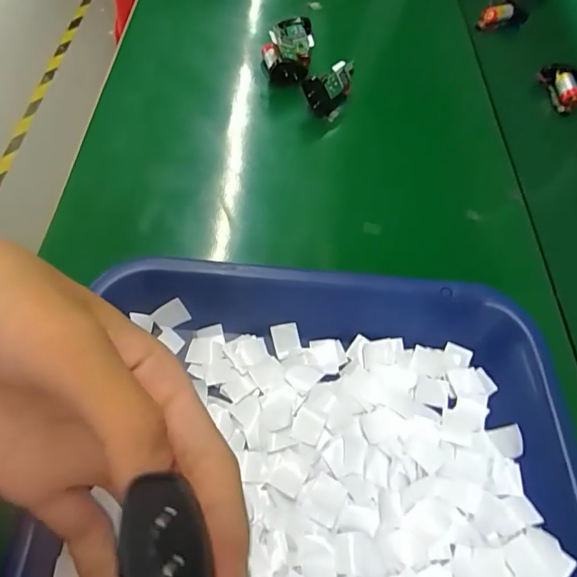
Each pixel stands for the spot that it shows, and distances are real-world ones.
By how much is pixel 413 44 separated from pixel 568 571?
1.669 feet

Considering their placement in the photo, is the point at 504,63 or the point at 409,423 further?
the point at 504,63

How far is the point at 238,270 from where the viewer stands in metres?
0.266

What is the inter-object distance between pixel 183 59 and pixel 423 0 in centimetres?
30.6

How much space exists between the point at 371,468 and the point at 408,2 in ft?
1.698

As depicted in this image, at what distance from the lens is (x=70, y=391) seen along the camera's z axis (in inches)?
5.00

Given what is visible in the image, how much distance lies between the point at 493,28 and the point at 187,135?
1.209ft

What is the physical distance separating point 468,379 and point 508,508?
0.067m

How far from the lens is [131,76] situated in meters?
0.383

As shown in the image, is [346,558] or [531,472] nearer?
[346,558]

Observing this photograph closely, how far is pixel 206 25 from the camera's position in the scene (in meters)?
0.446

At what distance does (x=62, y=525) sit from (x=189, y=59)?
384mm

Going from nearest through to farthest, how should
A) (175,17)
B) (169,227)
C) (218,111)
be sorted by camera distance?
(169,227), (218,111), (175,17)

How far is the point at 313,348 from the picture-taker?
11.09 inches

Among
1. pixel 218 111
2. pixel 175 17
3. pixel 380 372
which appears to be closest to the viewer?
pixel 380 372

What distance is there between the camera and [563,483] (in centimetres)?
23.6

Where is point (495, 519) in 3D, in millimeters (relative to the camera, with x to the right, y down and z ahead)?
(98, 109, 238)

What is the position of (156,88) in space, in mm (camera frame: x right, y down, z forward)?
(-112, -168, 385)

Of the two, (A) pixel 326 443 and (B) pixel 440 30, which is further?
(B) pixel 440 30

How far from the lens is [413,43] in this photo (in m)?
0.533

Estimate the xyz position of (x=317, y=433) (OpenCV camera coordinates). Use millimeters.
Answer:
(14, 73, 247)

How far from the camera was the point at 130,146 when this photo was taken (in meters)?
0.343

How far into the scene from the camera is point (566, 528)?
22.7 cm
